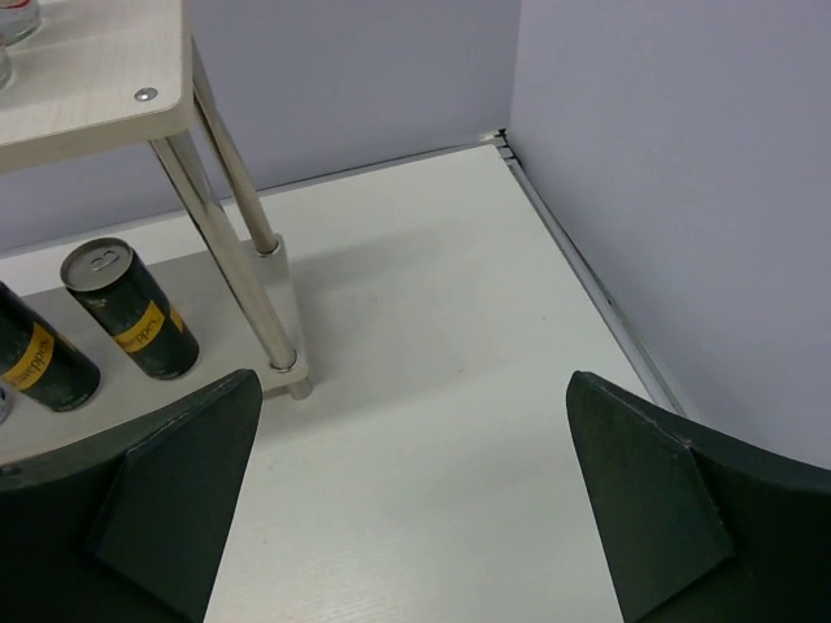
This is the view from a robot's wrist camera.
[request] The black can at (105, 273) — how long is it, in centimetres? Don't use digits.
[reply] fourteen centimetres
[request] The black can at (105, 273) — how wide is it in reality, in centimetres? Don't use digits.
[reply] five centimetres
[request] Which is farther from the spot the photo was taken from, the black can at (105, 273) or the white shelf leg at (177, 152)?
[reply] the black can
